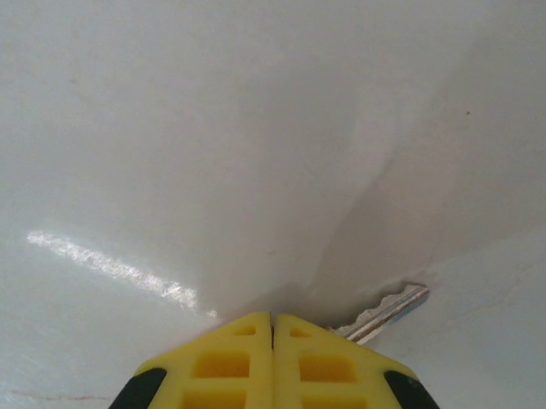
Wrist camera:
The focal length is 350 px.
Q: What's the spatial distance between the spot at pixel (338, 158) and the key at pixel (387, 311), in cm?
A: 4.6
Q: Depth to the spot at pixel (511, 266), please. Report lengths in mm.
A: 93
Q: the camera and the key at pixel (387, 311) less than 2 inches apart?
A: no
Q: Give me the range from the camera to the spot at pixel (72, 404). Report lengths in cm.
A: 11.3
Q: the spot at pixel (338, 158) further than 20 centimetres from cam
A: no
